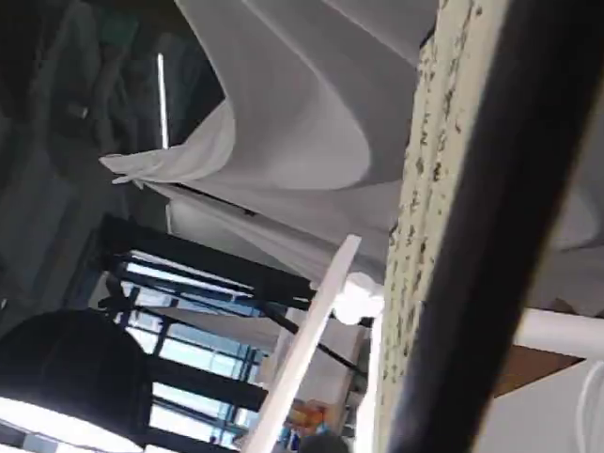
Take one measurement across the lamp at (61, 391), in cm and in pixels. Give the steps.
True size ~ 53.7 cm
Edge pixels: (47, 437), (86, 310)
Size in the image = sqrt((86 - 47)**2 + (437 - 310)**2) = 133 px
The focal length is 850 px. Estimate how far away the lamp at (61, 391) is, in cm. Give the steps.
Distance from the camera = focal length * true size / size in the image = 850 * 53.7 / 133 = 343.2 cm
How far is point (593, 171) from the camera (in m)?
2.09
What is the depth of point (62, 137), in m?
5.95
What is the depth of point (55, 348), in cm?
350.1
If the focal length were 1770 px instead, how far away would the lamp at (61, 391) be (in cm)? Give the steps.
Distance from the camera = focal length * true size / size in the image = 1770 * 53.7 / 133 = 714.7 cm
